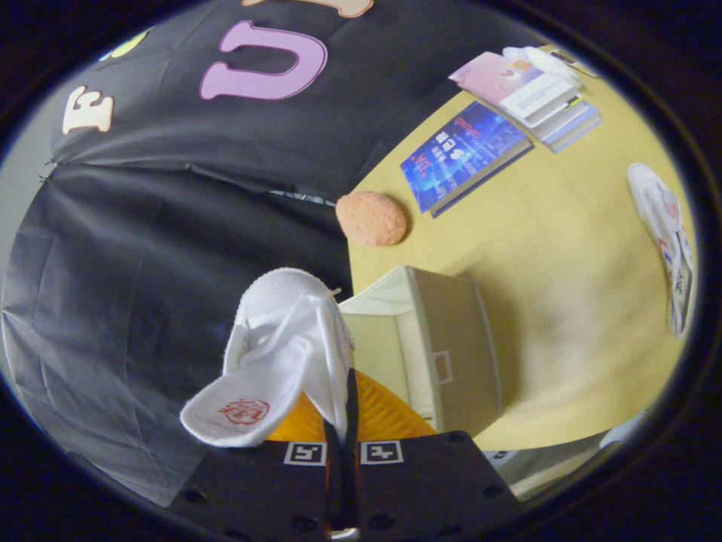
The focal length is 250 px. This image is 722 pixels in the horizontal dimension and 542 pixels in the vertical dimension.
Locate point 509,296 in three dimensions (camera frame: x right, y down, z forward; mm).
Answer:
(222, 41, 319)

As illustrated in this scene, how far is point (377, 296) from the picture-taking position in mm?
357

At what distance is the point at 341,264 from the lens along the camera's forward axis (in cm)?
85.7

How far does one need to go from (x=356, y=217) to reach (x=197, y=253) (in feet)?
1.48

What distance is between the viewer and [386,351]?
1.434 feet

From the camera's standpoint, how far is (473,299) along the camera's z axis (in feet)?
1.11

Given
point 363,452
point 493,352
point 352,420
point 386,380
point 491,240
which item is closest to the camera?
point 363,452

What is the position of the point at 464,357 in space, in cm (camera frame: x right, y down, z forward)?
(12.7, 11.8, 26.3)

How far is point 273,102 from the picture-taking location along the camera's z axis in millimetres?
480

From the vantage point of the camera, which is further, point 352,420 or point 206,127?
point 206,127

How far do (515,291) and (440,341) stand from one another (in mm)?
163

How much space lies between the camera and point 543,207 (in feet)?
0.93

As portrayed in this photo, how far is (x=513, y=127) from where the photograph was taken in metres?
0.28

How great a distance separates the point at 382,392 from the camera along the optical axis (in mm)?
111

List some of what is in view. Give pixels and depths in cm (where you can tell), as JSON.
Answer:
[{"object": "blue book", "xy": [462, 155], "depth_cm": 37.7}, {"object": "yellow table", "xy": [533, 248], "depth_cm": 29.6}, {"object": "white mesh shoe", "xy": [278, 339]}, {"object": "beige storage box", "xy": [450, 339], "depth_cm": 26.2}]

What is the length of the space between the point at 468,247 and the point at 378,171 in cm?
39.8

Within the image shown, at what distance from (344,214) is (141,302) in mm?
592

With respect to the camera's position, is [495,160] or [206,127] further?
[206,127]
